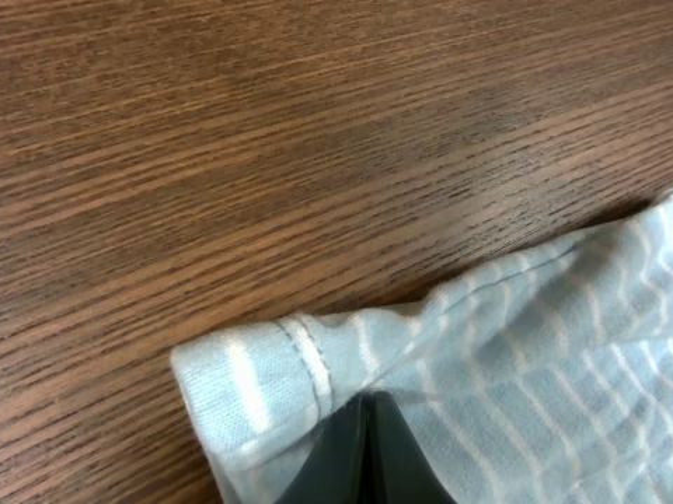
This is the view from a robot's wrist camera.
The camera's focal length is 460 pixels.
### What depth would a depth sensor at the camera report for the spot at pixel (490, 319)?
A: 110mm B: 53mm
A

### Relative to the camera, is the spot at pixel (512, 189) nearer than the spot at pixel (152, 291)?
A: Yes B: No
B

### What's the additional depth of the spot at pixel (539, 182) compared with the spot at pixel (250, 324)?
25mm

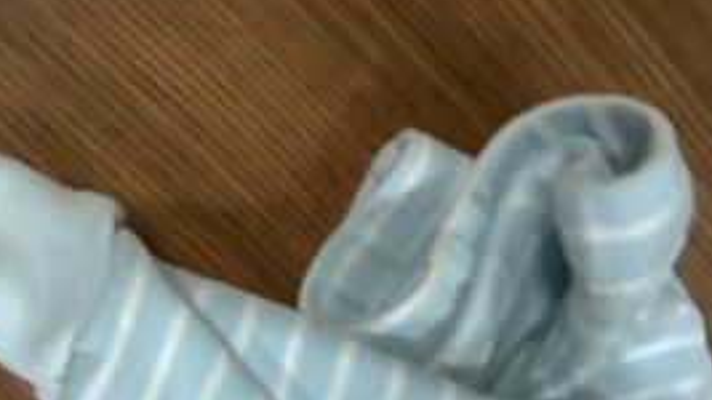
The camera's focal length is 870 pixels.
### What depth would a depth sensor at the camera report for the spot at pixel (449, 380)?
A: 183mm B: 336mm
A

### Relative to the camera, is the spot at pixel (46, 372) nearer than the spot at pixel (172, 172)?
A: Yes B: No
A

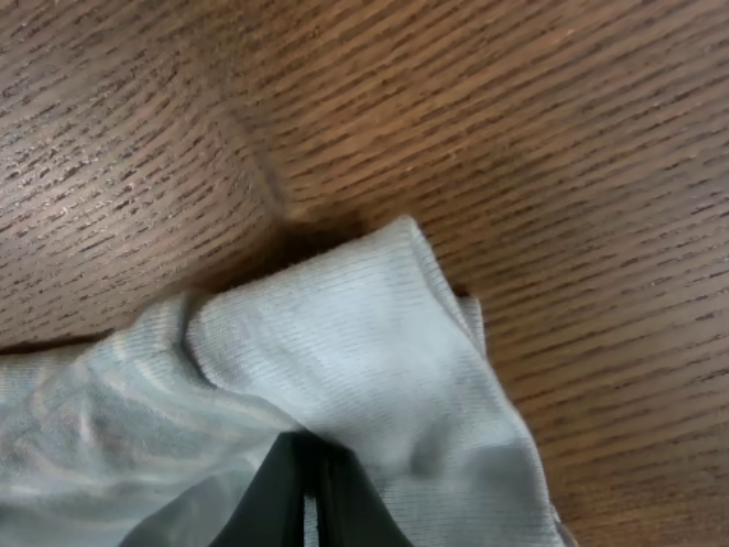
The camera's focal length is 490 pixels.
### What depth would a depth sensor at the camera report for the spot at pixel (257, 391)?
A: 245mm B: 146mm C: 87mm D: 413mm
C

